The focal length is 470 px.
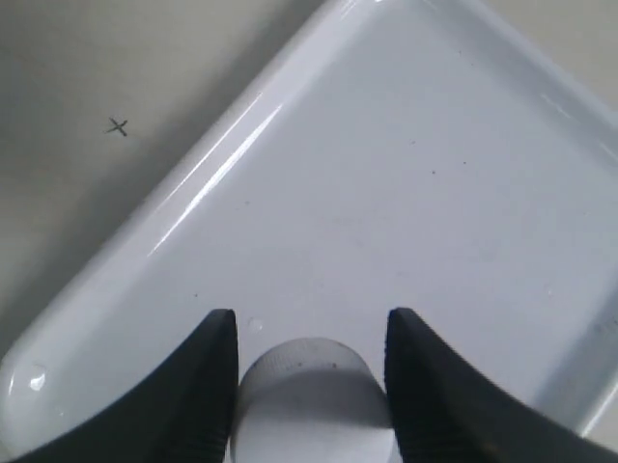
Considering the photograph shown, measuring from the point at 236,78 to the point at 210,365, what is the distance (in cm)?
14.9

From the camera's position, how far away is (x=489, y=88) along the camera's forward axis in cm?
21.4

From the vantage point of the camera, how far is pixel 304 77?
8.17 inches

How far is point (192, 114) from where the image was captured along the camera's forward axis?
0.208 metres

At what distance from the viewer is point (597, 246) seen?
20.9cm

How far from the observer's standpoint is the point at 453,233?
206 millimetres

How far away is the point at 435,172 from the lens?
209 millimetres

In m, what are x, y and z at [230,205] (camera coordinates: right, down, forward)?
(-0.033, -0.003, 0.204)

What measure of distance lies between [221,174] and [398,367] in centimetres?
12.4

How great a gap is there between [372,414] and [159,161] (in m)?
0.160

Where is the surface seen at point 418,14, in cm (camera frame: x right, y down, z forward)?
(5.0, -8.9, 21.5)

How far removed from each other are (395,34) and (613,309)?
0.152 metres

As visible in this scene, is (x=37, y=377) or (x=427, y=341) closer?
(x=427, y=341)

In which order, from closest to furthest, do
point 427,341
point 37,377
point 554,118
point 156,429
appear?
point 156,429 < point 427,341 < point 37,377 < point 554,118

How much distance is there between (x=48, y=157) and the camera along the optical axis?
0.665 ft

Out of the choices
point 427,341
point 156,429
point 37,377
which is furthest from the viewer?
point 37,377

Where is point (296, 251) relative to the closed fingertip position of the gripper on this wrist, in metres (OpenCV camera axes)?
(-0.006, -0.017, 0.082)

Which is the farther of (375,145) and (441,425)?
(375,145)

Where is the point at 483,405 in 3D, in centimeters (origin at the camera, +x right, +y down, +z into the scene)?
(2.6, 2.9, 7.3)

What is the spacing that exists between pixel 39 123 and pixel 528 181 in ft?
0.697

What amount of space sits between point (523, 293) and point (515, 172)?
53mm

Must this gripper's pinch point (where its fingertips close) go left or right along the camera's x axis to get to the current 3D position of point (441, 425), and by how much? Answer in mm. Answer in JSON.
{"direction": "right", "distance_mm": 19}

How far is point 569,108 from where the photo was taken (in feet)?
0.706

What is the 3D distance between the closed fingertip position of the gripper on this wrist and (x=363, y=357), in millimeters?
86

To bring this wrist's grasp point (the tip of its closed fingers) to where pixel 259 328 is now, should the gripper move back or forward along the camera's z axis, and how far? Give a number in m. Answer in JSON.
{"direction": "forward", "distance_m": 0.077}

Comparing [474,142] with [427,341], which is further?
[474,142]

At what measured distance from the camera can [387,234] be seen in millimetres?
205
